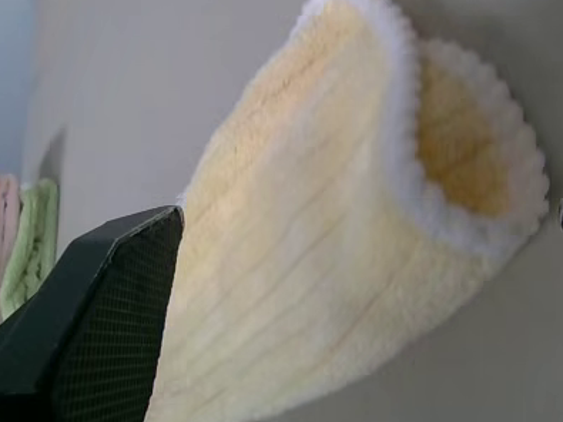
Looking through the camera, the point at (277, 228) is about 18.1 centimetres away.
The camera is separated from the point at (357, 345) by 15.6 centimetres.
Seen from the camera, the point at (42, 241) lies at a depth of 57.4 centimetres.
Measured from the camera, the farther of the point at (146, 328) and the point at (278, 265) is the point at (278, 265).
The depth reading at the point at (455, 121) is 13.1 centimetres.
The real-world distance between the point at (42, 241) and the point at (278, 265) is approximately 46.0 centimetres.
